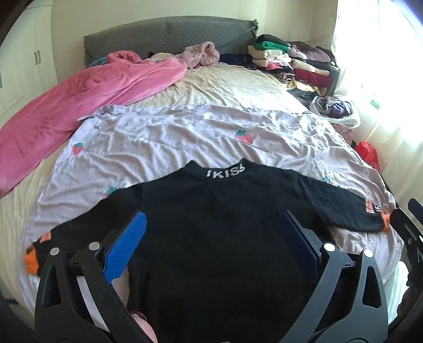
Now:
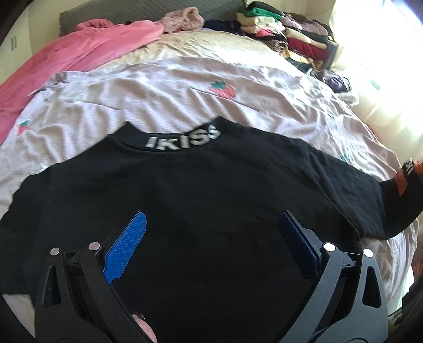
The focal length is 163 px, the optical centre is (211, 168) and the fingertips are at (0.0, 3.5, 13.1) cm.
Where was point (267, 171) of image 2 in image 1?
[270, 189]
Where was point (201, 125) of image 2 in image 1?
[235, 164]
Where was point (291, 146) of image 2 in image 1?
[285, 174]
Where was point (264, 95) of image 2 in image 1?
[271, 140]
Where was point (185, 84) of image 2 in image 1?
[220, 133]
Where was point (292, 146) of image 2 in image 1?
[286, 174]
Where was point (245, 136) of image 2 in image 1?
[259, 169]
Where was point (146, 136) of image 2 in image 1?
[205, 170]
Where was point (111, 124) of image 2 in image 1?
[177, 160]
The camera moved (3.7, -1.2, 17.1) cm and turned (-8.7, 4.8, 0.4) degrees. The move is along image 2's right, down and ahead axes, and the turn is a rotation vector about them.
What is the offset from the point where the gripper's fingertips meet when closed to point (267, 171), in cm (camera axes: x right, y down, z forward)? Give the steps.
Match in image 1: (270, 189)
Lens distortion: too large to triangulate
Depth by eye ≈ 18.2 cm
Right of the camera ≈ 6.5 cm
Down from the camera ≈ 0.3 cm
From the fingertips = (right, down, depth) - fingertips = (6.5, 0.3, 18.2) - (0.0, 3.5, 13.1) = (6.5, -3.2, 5.1) cm
If I closed now, would that point be between the fingertips? no
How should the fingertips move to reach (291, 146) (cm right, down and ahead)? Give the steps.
Match in image 1: (285, 174)
Lens distortion: too large to triangulate
Depth by eye ≈ 20.9 cm
Right of the camera ≈ 11.3 cm
Down from the camera ≈ -3.0 cm
From the fingertips = (right, down, depth) - fingertips = (11.3, -3.0, 20.9) - (0.0, 3.5, 13.1) = (11.3, -6.5, 7.8) cm
If I closed now, would that point be between the fingertips? no
